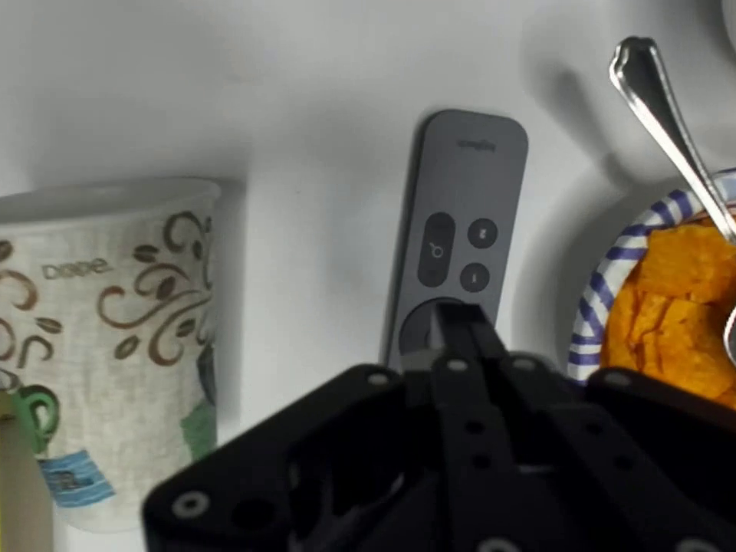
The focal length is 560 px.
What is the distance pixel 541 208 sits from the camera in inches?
9.98

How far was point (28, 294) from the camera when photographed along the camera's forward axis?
0.517 ft

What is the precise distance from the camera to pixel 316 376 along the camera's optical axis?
0.255m

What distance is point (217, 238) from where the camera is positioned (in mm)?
239

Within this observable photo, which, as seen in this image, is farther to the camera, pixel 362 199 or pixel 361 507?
pixel 362 199

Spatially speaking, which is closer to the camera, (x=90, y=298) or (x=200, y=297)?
(x=90, y=298)

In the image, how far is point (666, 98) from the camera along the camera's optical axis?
208mm

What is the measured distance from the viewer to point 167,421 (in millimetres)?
189

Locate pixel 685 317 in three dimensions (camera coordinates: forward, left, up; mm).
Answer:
(254, -141, -18)

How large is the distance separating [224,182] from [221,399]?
9.7 centimetres

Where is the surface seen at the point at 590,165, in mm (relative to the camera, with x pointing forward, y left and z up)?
(253, -99, 49)

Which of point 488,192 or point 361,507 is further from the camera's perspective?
point 488,192

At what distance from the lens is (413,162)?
0.243 metres

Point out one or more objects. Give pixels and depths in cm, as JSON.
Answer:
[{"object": "round dial", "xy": [412, 329], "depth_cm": 24.9}, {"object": "black remote control", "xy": [473, 176], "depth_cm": 24.1}, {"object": "paper cup", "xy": [113, 329], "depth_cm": 16.8}, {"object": "metal server", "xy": [684, 146], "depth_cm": 21.4}]

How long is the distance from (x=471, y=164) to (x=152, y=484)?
17.4cm

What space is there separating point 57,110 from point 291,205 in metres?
0.100

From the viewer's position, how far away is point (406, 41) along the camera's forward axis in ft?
0.768

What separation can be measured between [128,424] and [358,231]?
0.119m
